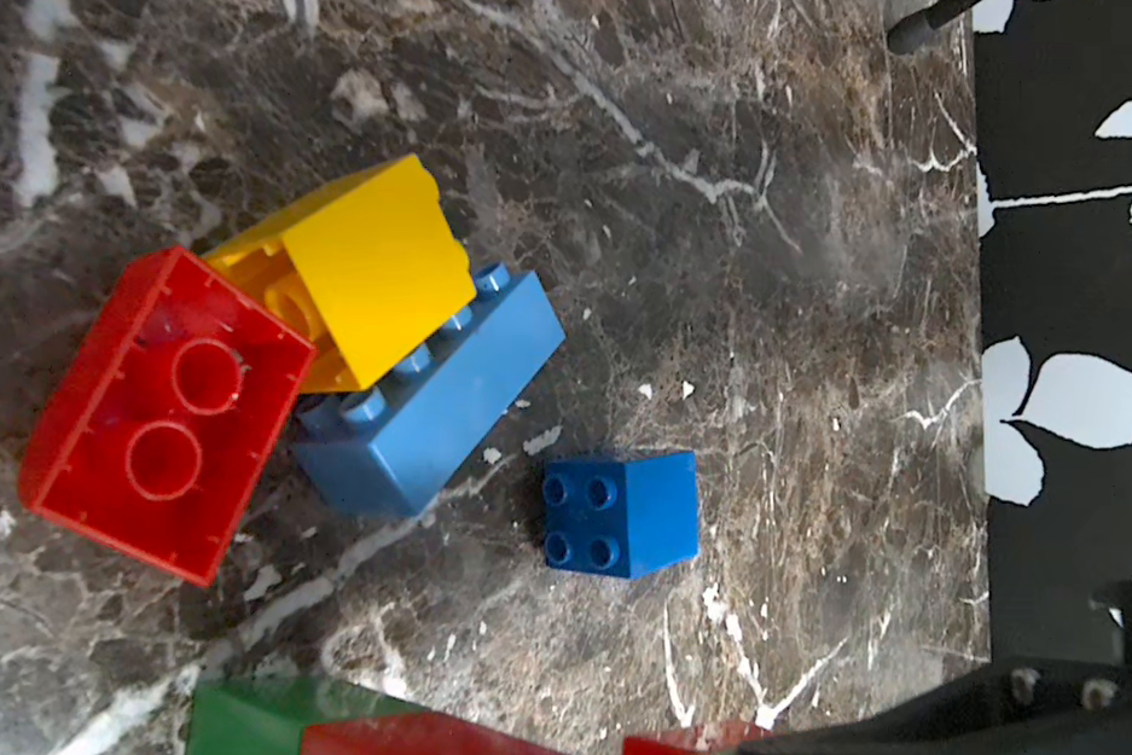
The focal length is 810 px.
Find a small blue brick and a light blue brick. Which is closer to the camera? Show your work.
Small blue brick: pixel (623, 509), depth ≈ 23.2 cm
Light blue brick: pixel (443, 399), depth ≈ 17.9 cm
Compare the depths: 17.9 < 23.2
Closer to the camera: light blue brick
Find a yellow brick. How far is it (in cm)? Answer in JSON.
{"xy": [373, 266], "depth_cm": 16.4}
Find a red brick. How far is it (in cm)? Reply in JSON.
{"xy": [164, 411], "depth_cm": 14.3}
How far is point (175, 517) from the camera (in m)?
0.143
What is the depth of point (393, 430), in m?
0.167
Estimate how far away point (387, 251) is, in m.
0.166
